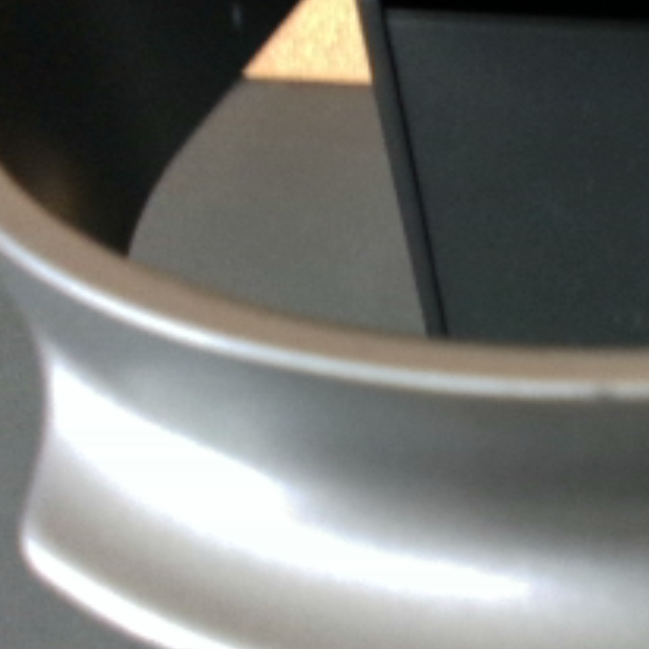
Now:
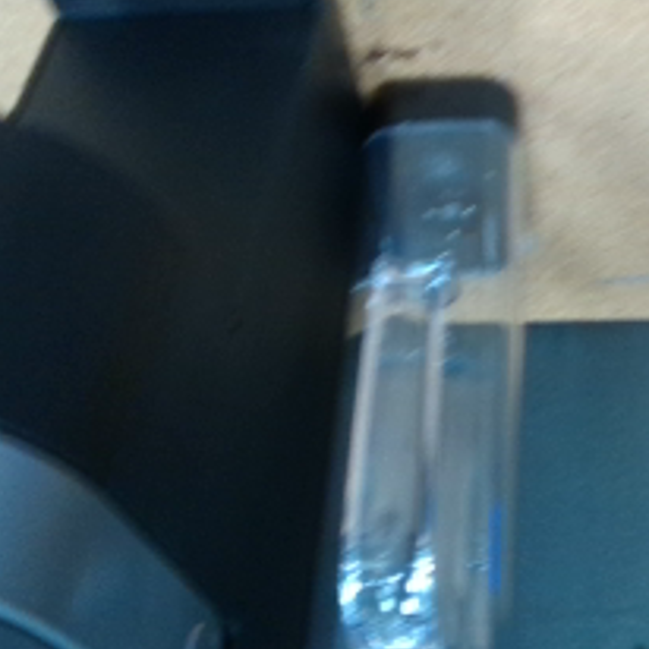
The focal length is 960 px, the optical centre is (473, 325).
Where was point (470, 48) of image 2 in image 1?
out of view
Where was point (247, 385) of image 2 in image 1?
out of view
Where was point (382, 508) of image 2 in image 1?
out of view
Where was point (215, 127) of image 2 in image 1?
out of view
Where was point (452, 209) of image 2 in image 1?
out of view
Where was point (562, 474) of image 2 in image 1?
out of view
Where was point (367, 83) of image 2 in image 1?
out of view
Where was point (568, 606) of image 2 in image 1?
out of view
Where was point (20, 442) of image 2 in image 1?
out of view
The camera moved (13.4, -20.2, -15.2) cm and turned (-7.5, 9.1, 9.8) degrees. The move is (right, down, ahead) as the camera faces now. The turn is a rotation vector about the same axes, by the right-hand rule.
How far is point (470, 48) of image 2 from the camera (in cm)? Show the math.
In image 1: out of view, so can't triangulate
Depth ≈ 45.6 cm
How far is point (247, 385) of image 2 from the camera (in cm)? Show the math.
In image 1: out of view, so can't triangulate
Depth ≈ 31.9 cm
